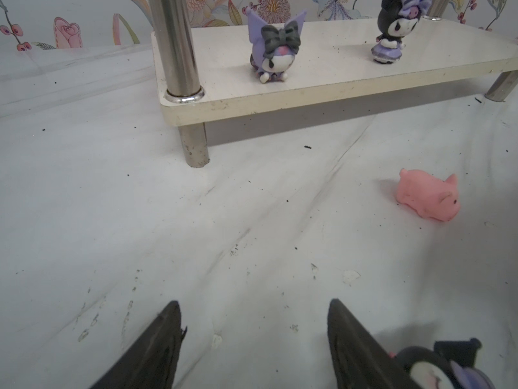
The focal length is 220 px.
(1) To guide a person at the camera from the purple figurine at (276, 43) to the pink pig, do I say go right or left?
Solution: right
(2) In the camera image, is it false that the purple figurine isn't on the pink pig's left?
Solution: yes
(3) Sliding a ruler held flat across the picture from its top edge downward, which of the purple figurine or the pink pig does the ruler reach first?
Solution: the purple figurine
